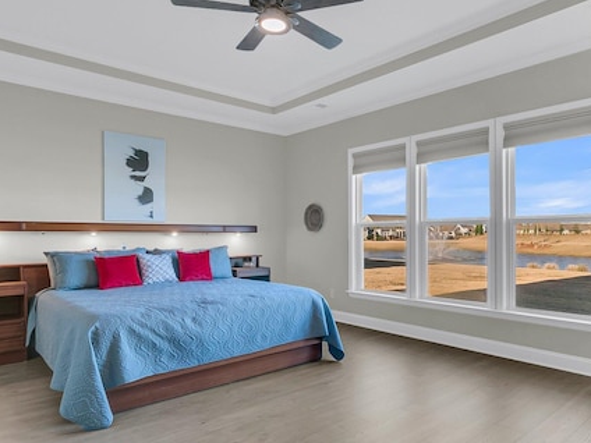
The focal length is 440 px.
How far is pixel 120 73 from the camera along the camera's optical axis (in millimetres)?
4842

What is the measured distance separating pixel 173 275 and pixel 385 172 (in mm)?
2732

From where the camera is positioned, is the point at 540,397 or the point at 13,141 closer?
the point at 540,397

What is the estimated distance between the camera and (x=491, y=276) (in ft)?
13.1

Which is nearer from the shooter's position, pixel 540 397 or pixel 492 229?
pixel 540 397

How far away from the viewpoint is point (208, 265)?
16.8 ft

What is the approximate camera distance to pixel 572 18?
10.1 ft

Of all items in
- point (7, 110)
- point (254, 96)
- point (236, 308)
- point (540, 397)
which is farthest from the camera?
point (254, 96)

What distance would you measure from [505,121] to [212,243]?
3.88 m

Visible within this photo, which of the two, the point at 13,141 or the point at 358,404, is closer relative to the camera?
the point at 358,404

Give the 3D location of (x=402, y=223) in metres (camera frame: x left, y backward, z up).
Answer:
(-1.27, -5.04, -0.03)

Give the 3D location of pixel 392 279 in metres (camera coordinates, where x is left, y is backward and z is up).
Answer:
(-1.21, -5.25, -0.72)

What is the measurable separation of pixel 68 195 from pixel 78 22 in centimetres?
183

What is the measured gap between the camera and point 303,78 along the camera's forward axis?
505cm

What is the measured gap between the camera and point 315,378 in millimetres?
3535

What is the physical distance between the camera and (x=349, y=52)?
4307 millimetres

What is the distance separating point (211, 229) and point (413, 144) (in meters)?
2.77

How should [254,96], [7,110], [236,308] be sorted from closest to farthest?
[236,308], [7,110], [254,96]

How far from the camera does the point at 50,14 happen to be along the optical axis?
152 inches

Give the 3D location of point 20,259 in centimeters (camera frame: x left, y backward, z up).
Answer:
(272, -478, -40)

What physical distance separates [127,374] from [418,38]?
3.57m

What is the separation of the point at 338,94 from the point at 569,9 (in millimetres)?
2515

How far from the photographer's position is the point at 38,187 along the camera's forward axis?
4.89 m
